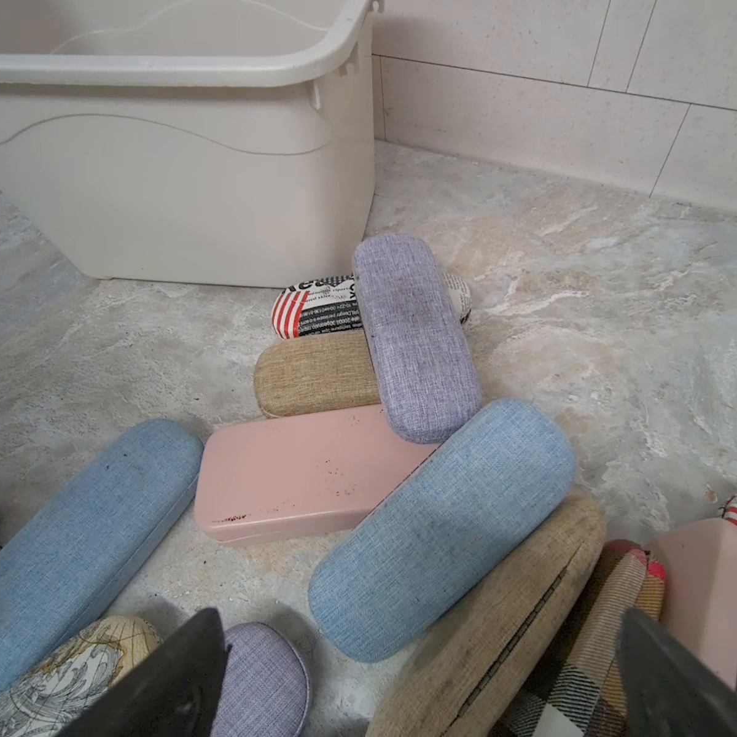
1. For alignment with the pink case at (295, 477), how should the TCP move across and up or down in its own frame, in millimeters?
You'd move 75 mm left and 71 mm down.
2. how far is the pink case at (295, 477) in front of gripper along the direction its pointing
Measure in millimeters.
Still 144 mm.
